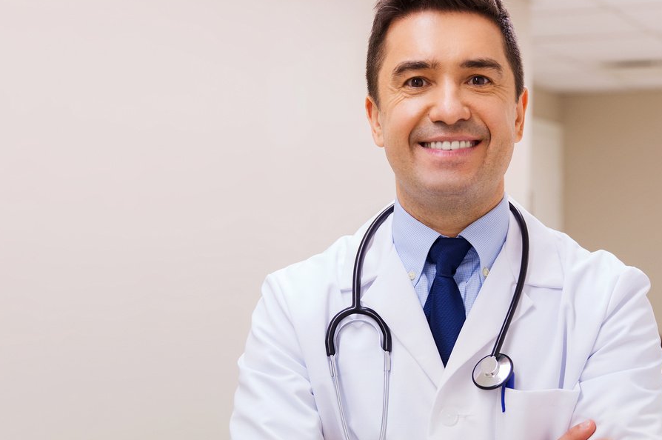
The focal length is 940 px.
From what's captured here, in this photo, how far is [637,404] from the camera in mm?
1422

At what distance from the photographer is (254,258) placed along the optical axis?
2.94m

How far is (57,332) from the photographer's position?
7.69 feet

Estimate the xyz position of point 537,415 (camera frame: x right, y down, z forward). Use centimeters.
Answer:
(32, 30, 142)

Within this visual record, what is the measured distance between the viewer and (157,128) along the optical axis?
2.61 meters

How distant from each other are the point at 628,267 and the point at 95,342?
4.81 ft

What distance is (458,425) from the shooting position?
1.41 metres

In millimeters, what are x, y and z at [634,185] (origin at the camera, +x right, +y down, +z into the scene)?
(2153, -247, 6529)

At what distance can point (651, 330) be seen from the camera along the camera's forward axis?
1.48m

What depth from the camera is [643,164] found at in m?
6.50

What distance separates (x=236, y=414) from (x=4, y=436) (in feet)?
3.04

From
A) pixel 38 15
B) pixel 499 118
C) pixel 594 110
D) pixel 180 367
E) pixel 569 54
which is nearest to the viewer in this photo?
pixel 499 118

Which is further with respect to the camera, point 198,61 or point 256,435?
point 198,61

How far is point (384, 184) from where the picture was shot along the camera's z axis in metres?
3.54

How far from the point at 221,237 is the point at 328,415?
1381 mm

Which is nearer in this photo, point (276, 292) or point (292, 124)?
point (276, 292)

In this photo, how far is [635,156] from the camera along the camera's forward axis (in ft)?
21.4

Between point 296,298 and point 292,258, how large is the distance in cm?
153

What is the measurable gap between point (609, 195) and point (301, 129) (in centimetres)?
412

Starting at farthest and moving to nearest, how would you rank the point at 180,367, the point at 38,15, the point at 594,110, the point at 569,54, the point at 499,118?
the point at 594,110, the point at 569,54, the point at 180,367, the point at 38,15, the point at 499,118

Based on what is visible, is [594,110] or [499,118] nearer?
[499,118]

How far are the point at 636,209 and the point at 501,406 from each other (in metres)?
5.45

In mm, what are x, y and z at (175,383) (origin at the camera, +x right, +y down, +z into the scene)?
(-443, 466, 2696)
